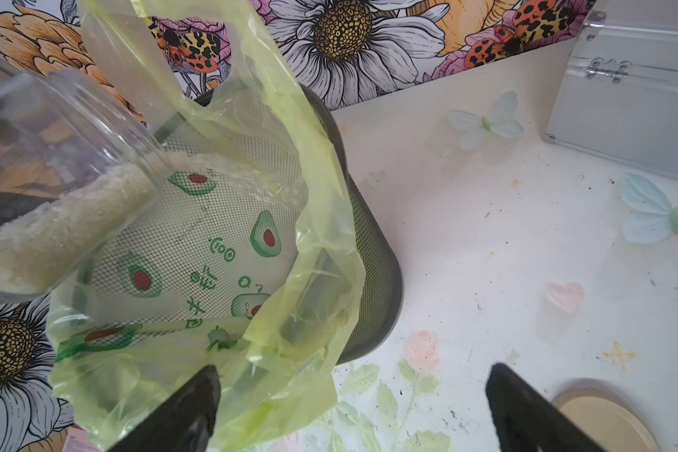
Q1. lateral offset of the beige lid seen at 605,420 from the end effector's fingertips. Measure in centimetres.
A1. For the beige lid seen at 605,420: 24.4 cm to the right.

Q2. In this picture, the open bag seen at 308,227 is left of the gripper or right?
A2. Left, I think.

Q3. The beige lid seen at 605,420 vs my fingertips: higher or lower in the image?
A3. In the image, the beige lid seen at 605,420 appears lower than the fingertips.

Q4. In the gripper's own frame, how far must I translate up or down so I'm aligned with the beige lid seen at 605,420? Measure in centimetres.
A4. The TCP, moving up or down in the end effector's frame to center on the beige lid seen at 605,420, needs to go 19.1 cm down.

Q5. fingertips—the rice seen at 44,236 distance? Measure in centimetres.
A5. Looks like 18.6 cm.

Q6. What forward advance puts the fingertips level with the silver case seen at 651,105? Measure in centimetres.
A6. I'd say 22.7 cm.

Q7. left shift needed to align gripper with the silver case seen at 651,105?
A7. No.

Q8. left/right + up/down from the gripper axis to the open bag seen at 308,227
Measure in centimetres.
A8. The sideways and vertical offset from the gripper's axis to the open bag seen at 308,227 is 2.5 cm to the left and 2.1 cm up.

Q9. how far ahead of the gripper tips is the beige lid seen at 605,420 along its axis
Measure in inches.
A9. Around 3.7 in to go.

